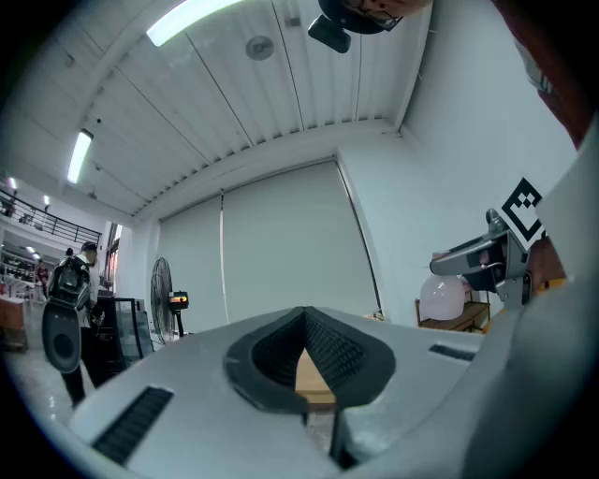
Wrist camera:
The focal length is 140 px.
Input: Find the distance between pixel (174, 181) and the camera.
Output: approx. 191.6 cm
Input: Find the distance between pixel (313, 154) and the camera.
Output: approx. 179.6 cm
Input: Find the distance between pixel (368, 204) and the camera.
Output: approx. 136.7 cm
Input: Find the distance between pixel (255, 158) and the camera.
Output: approx. 172.1 cm
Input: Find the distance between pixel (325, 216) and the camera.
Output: approx. 163.2 cm
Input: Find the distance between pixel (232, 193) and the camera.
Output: approx. 201.6 cm
